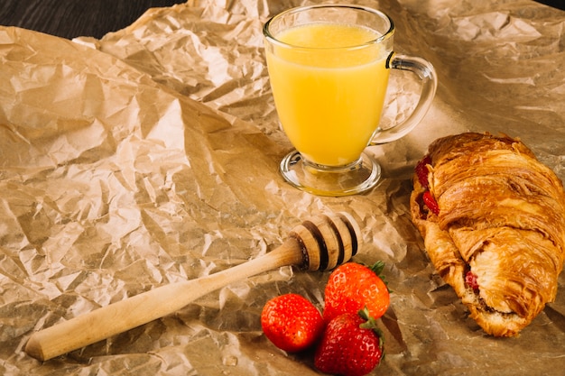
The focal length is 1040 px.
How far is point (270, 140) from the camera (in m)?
0.66
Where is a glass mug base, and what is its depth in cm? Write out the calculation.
Position in the image: (330, 176)
Edges: (281, 173), (380, 178)
Size in pixels = sqrt((380 - 281)^2 + (178 - 173)^2) = 99 px
Physical size ≈ 5.9 cm
Distance from the camera = focal length * physical size / size in pixels = 1040 * 5.9 / 99 = 62.0 cm
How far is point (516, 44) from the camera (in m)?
0.73
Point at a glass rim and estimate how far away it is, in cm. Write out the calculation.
Position in the image: (328, 5)
Edges: (263, 27), (393, 24)
Size in pixels = sqrt((393 - 263)^2 + (27 - 24)^2) = 130 px
Physical size ≈ 7.2 cm
Distance from the camera = focal length * physical size / size in pixels = 1040 * 7.2 / 130 = 57.6 cm
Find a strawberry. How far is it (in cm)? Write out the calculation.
Position in the image: (356, 290)
Edges: (325, 298), (385, 284)
Size in pixels = sqrt((385 - 325)^2 + (298 - 284)^2) = 62 px
Physical size ≈ 3.0 cm
Distance from the camera = focal length * physical size / size in pixels = 1040 * 3.0 / 62 = 50.3 cm
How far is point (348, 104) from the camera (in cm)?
57.9
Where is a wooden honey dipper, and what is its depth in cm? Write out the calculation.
Position in the image: (169, 299)
Edges: (25, 351), (358, 229)
Size in pixels = sqrt((358 - 25)^2 + (351 - 229)^2) = 355 px
Physical size ≈ 17.0 cm
Distance from the camera = focal length * physical size / size in pixels = 1040 * 17.0 / 355 = 49.8 cm
